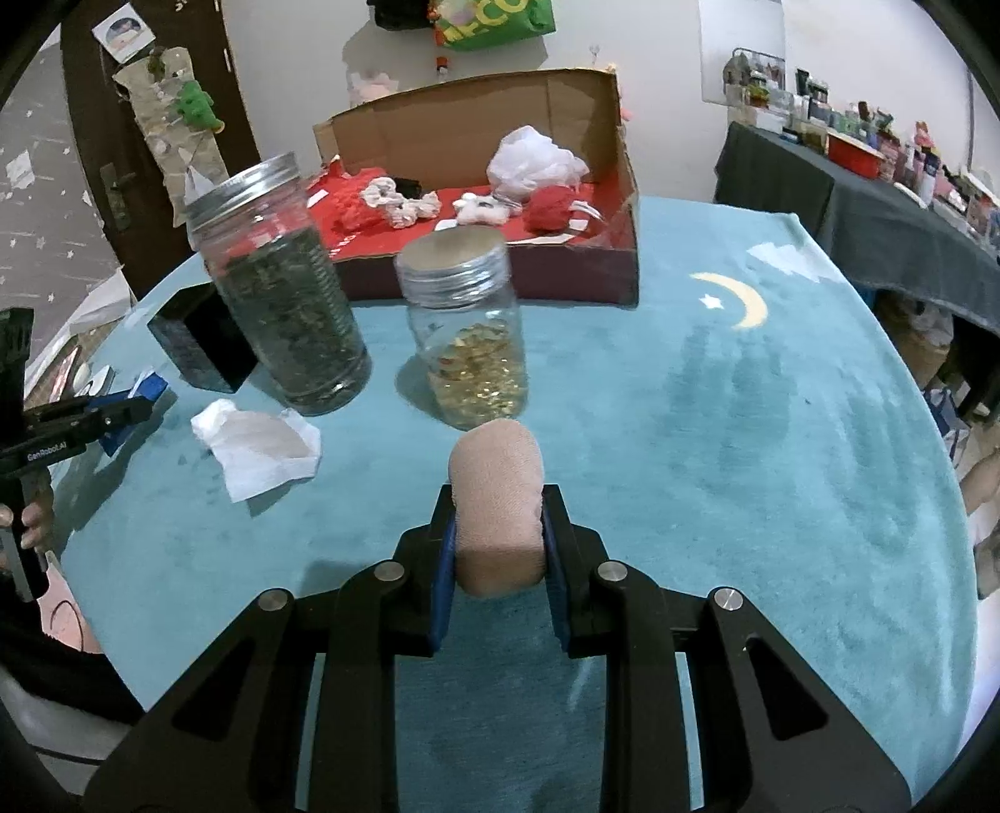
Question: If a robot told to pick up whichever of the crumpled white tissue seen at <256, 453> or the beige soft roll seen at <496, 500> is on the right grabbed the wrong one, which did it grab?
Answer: the crumpled white tissue

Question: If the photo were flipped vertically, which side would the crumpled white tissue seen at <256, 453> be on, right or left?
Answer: left

